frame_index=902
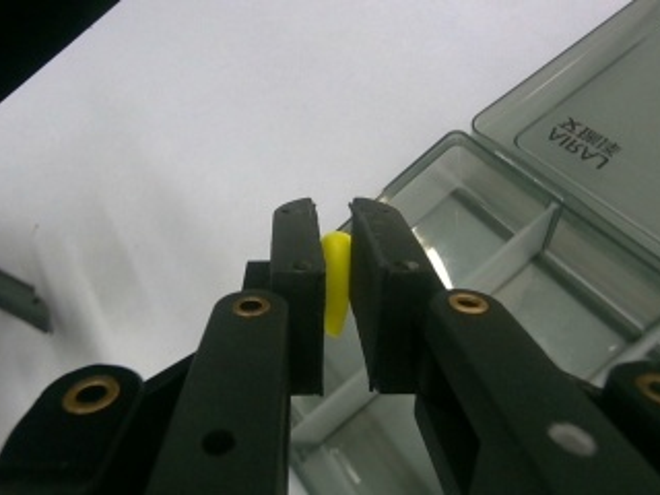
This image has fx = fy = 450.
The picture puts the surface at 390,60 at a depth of twenty-six centimetres.
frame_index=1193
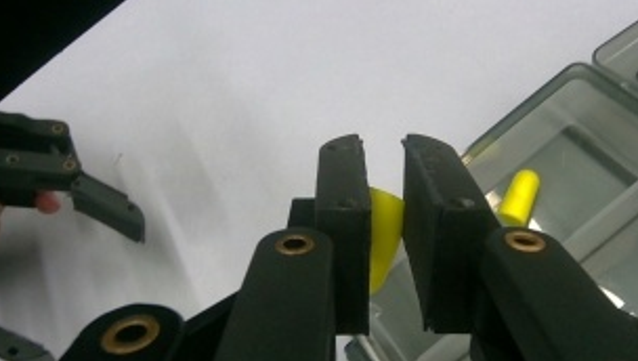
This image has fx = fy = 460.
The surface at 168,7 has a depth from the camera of thirty-seven centimetres.
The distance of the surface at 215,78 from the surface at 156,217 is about ten centimetres.
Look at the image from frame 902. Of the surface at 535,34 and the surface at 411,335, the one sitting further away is the surface at 535,34.
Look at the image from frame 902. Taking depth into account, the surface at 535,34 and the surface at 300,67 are thirteen centimetres apart.
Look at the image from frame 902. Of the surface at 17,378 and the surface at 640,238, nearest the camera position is the surface at 640,238.
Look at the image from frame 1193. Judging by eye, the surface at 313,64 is twenty-eight centimetres from the camera.
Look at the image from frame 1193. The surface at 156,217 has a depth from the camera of twenty-eight centimetres.
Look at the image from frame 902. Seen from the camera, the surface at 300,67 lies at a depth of twenty-eight centimetres.
